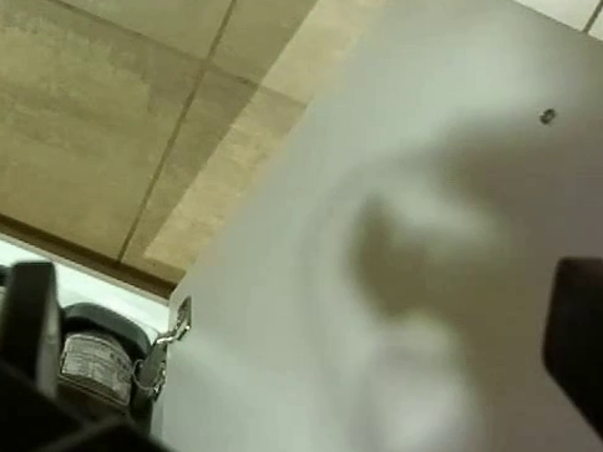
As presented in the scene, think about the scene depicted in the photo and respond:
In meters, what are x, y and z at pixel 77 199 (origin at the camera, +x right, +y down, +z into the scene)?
(-0.260, -0.030, 1.041)

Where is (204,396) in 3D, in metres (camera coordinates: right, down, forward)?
(-0.079, 0.139, 0.746)

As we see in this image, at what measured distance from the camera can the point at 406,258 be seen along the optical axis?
55.2 cm

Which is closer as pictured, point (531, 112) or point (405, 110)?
point (531, 112)

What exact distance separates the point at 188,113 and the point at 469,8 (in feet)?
1.420

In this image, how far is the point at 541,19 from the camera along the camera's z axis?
0.562m

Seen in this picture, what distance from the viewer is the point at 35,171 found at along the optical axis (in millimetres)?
1022

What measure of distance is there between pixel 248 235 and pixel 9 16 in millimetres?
372

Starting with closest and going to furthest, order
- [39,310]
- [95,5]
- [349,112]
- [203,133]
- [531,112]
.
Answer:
[39,310], [531,112], [349,112], [95,5], [203,133]

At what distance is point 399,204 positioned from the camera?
595 millimetres

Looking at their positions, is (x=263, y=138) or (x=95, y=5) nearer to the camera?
(x=95, y=5)

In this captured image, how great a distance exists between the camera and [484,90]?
1.878 feet

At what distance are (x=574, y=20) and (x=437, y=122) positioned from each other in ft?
1.609

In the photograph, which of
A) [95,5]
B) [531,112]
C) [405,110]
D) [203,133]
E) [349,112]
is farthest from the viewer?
[203,133]

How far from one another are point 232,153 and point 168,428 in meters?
0.360

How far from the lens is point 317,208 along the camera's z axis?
727 mm

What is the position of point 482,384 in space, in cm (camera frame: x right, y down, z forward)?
(7.8, 7.0, 42.8)

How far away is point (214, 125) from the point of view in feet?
3.370

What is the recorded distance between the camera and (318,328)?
61.6cm

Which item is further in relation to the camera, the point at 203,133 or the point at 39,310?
the point at 203,133

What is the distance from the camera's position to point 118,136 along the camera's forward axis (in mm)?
1019

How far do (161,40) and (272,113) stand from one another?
5.87 inches

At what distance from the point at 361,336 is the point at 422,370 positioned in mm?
82
